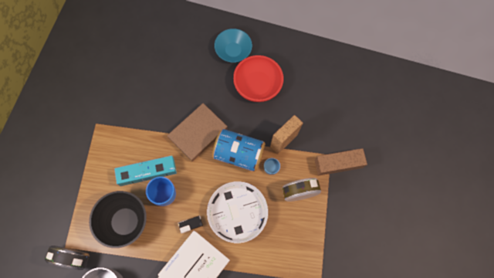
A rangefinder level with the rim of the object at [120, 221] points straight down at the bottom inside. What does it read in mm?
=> 58
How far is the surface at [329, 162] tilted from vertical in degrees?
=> 90
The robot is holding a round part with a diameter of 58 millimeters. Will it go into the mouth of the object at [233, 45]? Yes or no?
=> Yes
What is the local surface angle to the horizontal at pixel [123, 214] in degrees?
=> 0
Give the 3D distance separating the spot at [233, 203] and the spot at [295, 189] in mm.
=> 158
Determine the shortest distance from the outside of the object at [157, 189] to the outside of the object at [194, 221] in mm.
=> 47
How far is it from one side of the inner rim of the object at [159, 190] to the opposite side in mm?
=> 57
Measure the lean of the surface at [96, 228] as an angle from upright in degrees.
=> 21
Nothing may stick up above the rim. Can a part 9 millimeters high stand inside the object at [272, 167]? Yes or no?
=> Yes
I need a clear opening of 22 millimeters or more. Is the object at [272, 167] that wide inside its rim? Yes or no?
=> Yes
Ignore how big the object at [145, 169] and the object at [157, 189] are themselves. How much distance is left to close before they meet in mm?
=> 13
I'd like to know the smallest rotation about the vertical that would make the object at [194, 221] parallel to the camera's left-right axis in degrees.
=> 20
